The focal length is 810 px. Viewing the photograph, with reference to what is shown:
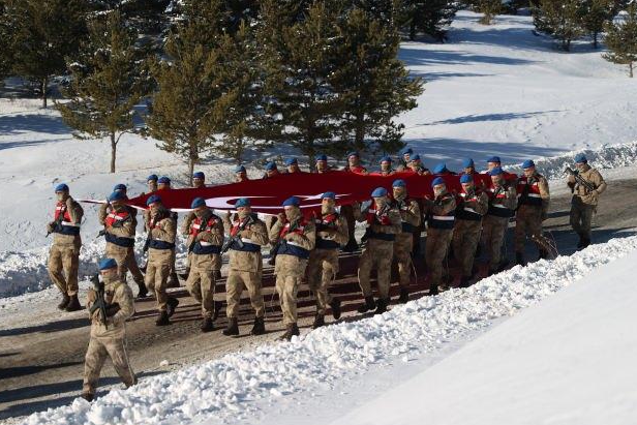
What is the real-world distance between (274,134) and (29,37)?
17.7 metres

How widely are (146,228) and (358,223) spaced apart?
6.62 m

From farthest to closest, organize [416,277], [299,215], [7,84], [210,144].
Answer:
[7,84] → [210,144] → [416,277] → [299,215]

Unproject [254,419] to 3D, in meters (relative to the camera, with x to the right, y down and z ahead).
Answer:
(-0.59, 1.93, 7.52)

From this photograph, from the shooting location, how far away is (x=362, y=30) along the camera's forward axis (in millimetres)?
25058

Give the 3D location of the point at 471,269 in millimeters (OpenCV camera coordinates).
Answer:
(2726, 1016, 14340)

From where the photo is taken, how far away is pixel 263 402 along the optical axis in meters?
7.94

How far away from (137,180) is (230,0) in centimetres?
1966

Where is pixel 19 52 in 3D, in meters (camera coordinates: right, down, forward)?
(-13.37, -7.16, 36.33)

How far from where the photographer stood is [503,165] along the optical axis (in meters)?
25.9

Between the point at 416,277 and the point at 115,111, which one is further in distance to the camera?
the point at 115,111

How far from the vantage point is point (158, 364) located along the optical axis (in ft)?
35.2

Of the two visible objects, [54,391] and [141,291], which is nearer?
[54,391]

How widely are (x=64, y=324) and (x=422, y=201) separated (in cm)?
653

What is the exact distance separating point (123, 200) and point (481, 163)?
1618 centimetres

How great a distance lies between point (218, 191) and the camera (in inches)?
585

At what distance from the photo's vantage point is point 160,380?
854 centimetres

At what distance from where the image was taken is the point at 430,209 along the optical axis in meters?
13.8

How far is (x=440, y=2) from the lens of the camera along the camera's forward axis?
54753mm

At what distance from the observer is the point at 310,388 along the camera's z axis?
828cm

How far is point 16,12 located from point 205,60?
16.9 m

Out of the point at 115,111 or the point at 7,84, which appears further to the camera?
the point at 7,84

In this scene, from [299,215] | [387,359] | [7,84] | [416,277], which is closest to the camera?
[387,359]
